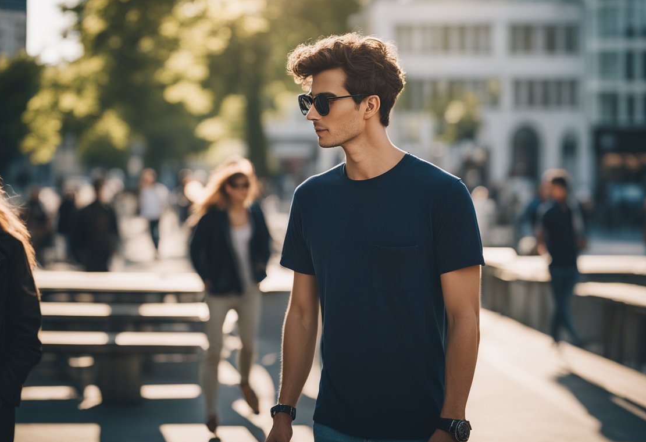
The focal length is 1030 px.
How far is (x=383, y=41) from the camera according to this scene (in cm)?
351

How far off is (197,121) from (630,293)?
55104mm

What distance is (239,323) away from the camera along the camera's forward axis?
811 centimetres

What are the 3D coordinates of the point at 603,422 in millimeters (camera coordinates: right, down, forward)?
(2172, 1558, 7955)

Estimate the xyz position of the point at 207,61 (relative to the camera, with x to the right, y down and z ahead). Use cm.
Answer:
(-365, -506, 3272)

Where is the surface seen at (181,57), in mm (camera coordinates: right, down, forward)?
(-4280, -4941, 31274)

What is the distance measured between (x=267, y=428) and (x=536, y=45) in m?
62.1

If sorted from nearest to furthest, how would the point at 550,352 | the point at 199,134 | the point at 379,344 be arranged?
the point at 379,344, the point at 550,352, the point at 199,134

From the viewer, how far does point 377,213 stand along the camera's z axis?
10.7 feet

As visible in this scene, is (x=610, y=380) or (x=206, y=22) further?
(x=206, y=22)

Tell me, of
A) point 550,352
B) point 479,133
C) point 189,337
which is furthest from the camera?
point 479,133

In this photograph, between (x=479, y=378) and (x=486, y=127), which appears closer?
(x=479, y=378)

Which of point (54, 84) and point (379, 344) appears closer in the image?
point (379, 344)

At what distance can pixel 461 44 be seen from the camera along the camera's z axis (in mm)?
65947

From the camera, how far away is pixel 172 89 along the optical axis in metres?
32.1

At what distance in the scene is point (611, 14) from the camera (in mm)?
64379

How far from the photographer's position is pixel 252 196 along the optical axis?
27.1 feet

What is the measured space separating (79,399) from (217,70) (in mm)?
24875

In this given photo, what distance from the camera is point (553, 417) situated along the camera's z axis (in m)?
8.15

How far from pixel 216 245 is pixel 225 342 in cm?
480

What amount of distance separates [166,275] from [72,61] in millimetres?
19545

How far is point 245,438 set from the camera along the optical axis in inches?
291

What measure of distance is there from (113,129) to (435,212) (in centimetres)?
3399
